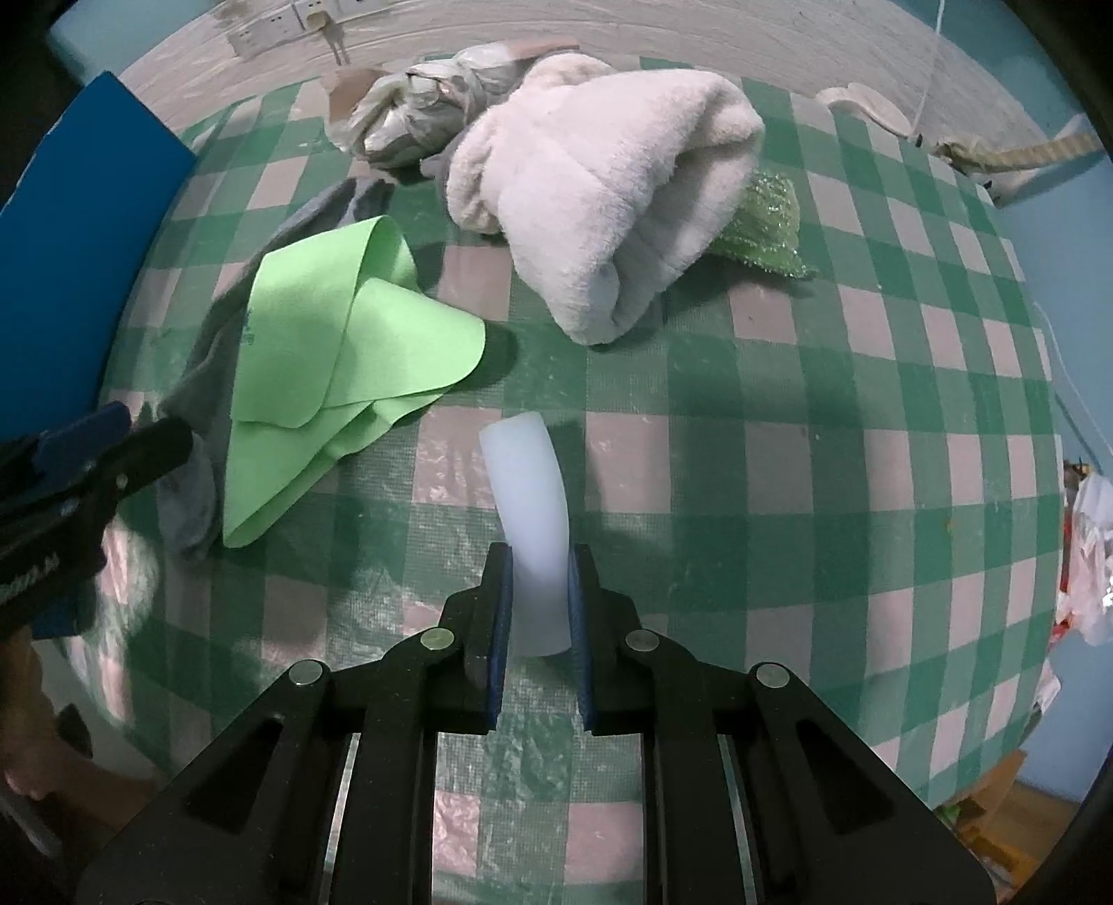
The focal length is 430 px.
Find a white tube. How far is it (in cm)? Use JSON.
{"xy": [523, 469], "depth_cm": 12.3}
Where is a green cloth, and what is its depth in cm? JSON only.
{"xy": [346, 350], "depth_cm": 13.0}
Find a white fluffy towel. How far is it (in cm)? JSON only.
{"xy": [609, 177], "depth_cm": 8.3}
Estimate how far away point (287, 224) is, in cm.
15.0
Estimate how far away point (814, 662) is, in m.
0.13
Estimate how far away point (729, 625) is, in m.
0.13
